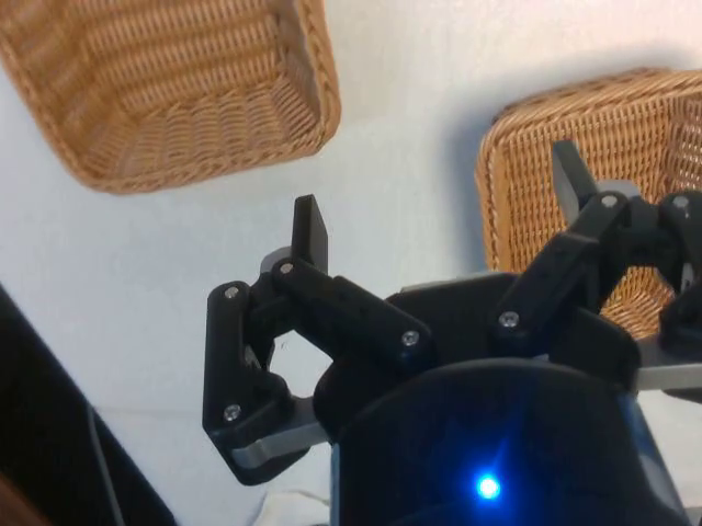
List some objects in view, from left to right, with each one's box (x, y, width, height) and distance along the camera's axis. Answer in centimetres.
- brown wicker basket: [0, 0, 340, 193], 48.8 cm
- brown wicker basket: [476, 69, 226, 269], 53.6 cm

